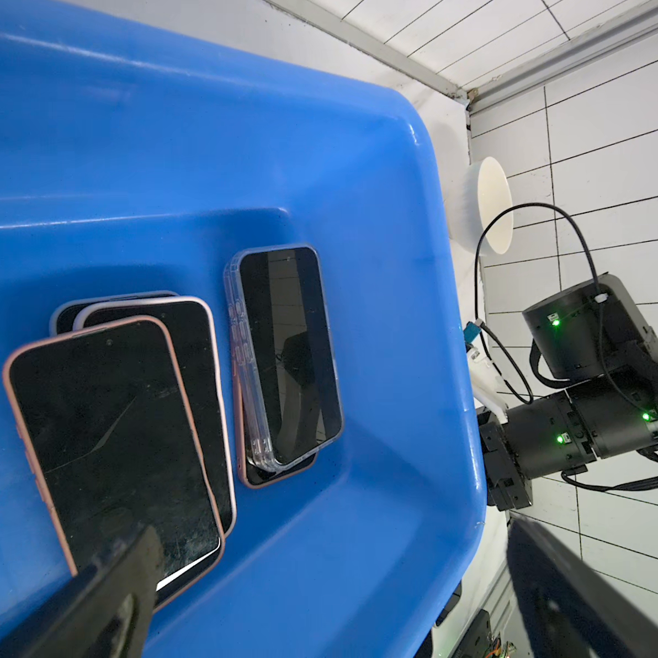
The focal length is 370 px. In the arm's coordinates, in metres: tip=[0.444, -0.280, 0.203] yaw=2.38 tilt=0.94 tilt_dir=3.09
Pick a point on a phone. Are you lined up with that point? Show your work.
Phone: pixel (93, 385)
Spot straight below the gripper: (122, 448)
Error right in the image: about -0.015 m
Error up in the image: about 0.031 m
Image right, in the arm's axes = (cos(yaw), sin(yaw)) = (cos(2.38), sin(2.38)) = (-0.724, 0.690)
Image up, in the arm's axes = (-sin(yaw), cos(yaw)) = (-0.690, -0.724)
Move = error right * image right + error up * image up = -0.015 * (-0.724, 0.690) + 0.031 * (-0.690, -0.724) = (-0.011, -0.033) m
Target = tip + move = (0.444, -0.280) + (-0.011, -0.033) = (0.433, -0.313) m
Length of the move = sqrt((-0.011)^2 + (-0.033)^2) = 0.035 m
Lined up (within 0.02 m)? 0.035 >= 0.02, so no
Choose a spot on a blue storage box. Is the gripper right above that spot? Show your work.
Blue storage box: pixel (26, 155)
Spot straight below the gripper: (122, 448)
Error right in the image: about -0.051 m
Error up in the image: about 0.117 m
Image right, in the arm's axes = (cos(yaw), sin(yaw)) = (cos(2.38), sin(2.38)) = (-0.724, 0.690)
Image up, in the arm's axes = (-sin(yaw), cos(yaw)) = (-0.690, -0.724)
Move = error right * image right + error up * image up = -0.051 * (-0.724, 0.690) + 0.117 * (-0.690, -0.724) = (-0.044, -0.120) m
Target = tip + move = (0.444, -0.280) + (-0.044, -0.120) = (0.400, -0.400) m
Length of the move = sqrt((-0.044)^2 + (-0.120)^2) = 0.128 m
Lined up (within 0.02 m)? 0.128 >= 0.02, so no
